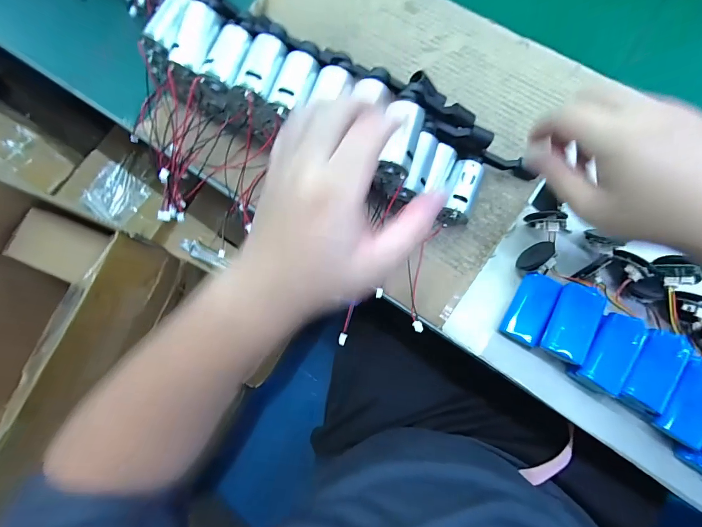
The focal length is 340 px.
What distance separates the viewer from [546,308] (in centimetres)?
32.3

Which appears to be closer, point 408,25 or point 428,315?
point 428,315

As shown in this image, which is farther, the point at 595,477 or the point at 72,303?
the point at 595,477

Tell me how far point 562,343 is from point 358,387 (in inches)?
9.53

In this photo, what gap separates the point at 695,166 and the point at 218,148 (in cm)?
40.1

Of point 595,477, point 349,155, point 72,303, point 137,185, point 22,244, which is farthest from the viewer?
point 137,185

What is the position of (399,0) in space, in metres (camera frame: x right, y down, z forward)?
(0.061, -0.332, 0.430)

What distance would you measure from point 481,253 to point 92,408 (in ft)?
1.15

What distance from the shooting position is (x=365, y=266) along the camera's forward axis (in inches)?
7.72

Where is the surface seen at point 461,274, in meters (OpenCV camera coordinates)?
(0.114, 0.011, 0.352)

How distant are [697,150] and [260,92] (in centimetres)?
31.3

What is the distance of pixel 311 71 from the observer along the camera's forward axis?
0.31 metres

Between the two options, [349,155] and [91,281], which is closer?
[349,155]

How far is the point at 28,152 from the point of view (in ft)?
2.34

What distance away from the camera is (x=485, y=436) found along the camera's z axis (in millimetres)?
440

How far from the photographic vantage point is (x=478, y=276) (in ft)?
1.15

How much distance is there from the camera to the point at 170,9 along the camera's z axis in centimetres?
32.5

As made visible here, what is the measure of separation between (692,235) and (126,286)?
0.52 m

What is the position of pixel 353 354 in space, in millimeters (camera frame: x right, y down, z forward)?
(4, 117, 439)

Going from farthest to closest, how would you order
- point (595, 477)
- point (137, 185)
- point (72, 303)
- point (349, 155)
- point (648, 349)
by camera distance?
point (137, 185) → point (595, 477) → point (72, 303) → point (648, 349) → point (349, 155)

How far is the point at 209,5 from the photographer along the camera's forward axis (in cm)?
31.6

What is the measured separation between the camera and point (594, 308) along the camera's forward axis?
1.016ft

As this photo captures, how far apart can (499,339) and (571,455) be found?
0.638 feet
